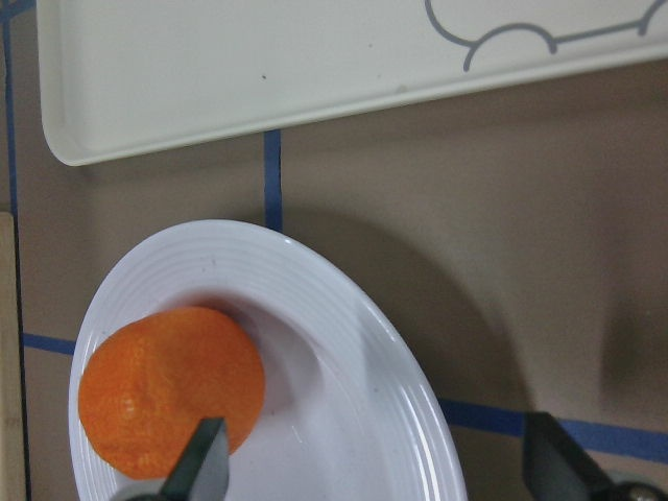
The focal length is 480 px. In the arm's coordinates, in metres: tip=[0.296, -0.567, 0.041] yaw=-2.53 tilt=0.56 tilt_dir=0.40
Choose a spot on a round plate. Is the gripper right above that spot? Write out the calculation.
Round plate: at (351, 427)
Where the gripper would land: (385, 419)
Gap right in the picture ≈ -0.027 m
Gap up in the picture ≈ -0.014 m
Picture right, in the arm's axes = (cos(yaw), sin(yaw)) = (cos(-2.53), sin(-2.53)) = (-0.819, -0.574)
Picture up, in the arm's axes = (-sin(yaw), cos(yaw)) = (0.574, -0.819)
Move = gap right × picture right + gap up × picture up = -0.027 × (-0.819, -0.574) + (-0.014) × (0.574, -0.819) = (0.014, 0.027) m
Goal = tip + move = (0.296, -0.567) + (0.014, 0.027) = (0.310, -0.540) m
Length of the move = √(0.014² + 0.027²) = 0.030 m
Lined up (within 0.02 m)? 0.030 ≥ 0.02, so no
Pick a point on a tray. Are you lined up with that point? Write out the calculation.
Tray: at (147, 75)
Where the gripper would land: (385, 419)
Gap right in the picture ≈ -0.150 m
Gap up in the picture ≈ 0.158 m
Picture right, in the arm's axes = (cos(yaw), sin(yaw)) = (cos(-2.53), sin(-2.53)) = (-0.819, -0.574)
Picture up, in the arm's axes = (-sin(yaw), cos(yaw)) = (0.574, -0.819)
Move = gap right × picture right + gap up × picture up = -0.150 × (-0.819, -0.574) + 0.158 × (0.574, -0.819) = (0.214, -0.043) m
Goal = tip + move = (0.296, -0.567) + (0.214, -0.043) = (0.510, -0.610) m
Length of the move = √(0.214² + (-0.043)²) = 0.218 m
Lined up (within 0.02 m)? 0.218 ≥ 0.02, so no
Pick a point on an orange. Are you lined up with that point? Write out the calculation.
Orange: at (182, 365)
Where the gripper would land: (385, 419)
Gap right in the picture ≈ -0.073 m
Gap up in the picture ≈ 0.016 m
Picture right, in the arm's axes = (cos(yaw), sin(yaw)) = (cos(-2.53), sin(-2.53)) = (-0.819, -0.574)
Picture up, in the arm's axes = (-sin(yaw), cos(yaw)) = (0.574, -0.819)
Move = gap right × picture right + gap up × picture up = -0.073 × (-0.819, -0.574) + 0.016 × (0.574, -0.819) = (0.069, 0.029) m
Goal = tip + move = (0.296, -0.567) + (0.069, 0.029) = (0.365, -0.538) m
Length of the move = √(0.069² + 0.029²) = 0.075 m
Lined up (within 0.02 m)? 0.075 ≥ 0.02, so no
